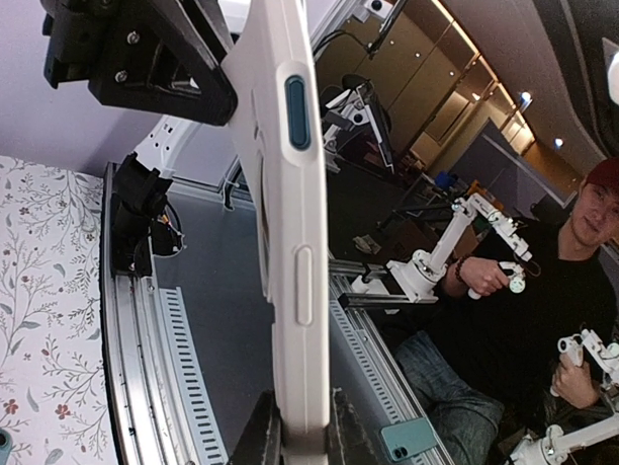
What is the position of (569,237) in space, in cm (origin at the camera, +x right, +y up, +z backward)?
(70.9, -1.5, -75.7)

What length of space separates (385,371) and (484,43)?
14.680 ft

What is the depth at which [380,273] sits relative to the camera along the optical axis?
38.55 inches

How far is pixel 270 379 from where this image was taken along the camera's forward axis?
1.657ft

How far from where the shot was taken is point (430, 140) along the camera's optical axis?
4.877 meters

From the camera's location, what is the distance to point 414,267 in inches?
38.44

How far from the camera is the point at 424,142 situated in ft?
16.126

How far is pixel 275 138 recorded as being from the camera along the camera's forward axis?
0.214 ft

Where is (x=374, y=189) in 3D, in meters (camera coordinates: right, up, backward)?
(0.902, 0.586, -4.694)

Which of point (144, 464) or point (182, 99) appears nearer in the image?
point (182, 99)

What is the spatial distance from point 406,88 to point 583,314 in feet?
13.416

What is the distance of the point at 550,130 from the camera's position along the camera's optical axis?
13.476 ft

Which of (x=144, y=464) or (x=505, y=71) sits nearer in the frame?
(x=144, y=464)

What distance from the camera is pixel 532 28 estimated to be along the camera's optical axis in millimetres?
2621

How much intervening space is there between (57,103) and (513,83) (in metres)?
5.086

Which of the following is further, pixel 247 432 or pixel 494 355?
pixel 494 355

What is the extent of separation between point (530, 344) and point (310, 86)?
0.983 meters
